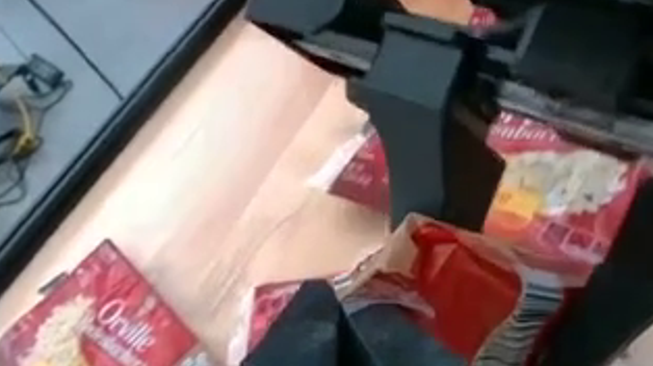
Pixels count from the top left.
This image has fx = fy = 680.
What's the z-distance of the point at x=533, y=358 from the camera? About 145 mm
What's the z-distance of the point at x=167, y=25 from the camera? About 2774 mm
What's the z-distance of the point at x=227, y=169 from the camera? About 462 mm
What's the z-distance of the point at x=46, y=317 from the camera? About 405 mm
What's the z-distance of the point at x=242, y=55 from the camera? About 566 mm
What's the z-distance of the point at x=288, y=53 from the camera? About 540 mm
